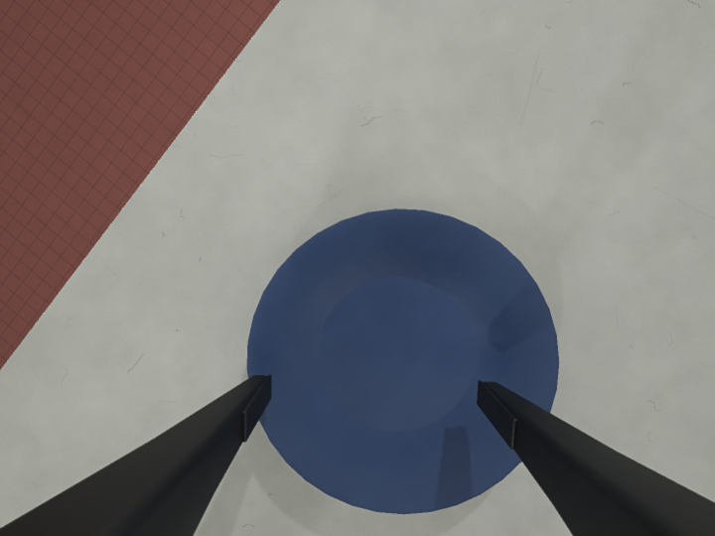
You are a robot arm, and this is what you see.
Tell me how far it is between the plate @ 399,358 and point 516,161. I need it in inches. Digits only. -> 5.1
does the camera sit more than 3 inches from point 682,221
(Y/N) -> Y.
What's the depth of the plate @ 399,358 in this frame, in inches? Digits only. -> 5.9
